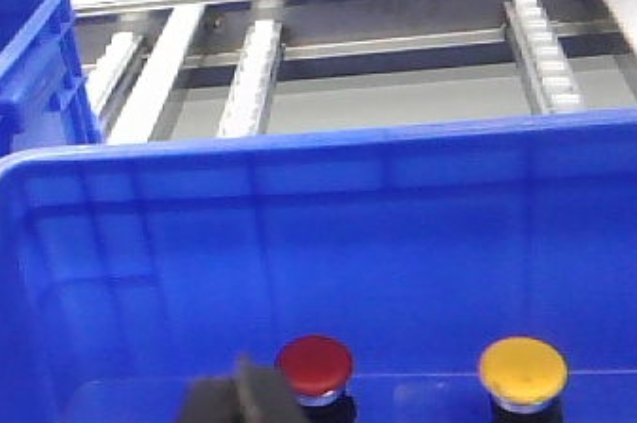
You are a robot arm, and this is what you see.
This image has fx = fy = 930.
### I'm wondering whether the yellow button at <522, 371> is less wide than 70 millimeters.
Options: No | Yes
Yes

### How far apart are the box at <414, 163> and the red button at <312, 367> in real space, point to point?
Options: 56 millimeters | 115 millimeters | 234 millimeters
115 millimeters

